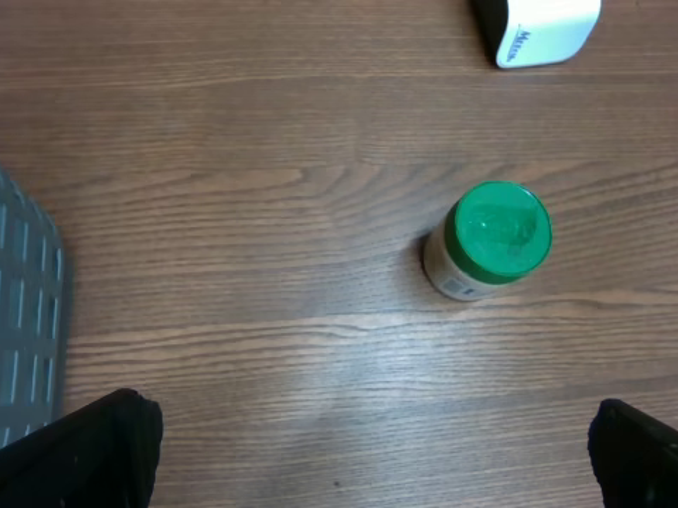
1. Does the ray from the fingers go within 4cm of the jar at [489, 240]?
no
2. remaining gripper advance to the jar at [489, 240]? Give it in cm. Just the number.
19.0
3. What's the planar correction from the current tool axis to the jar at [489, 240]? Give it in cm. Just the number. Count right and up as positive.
7.3, -4.6
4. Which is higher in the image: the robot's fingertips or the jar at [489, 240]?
the jar at [489, 240]
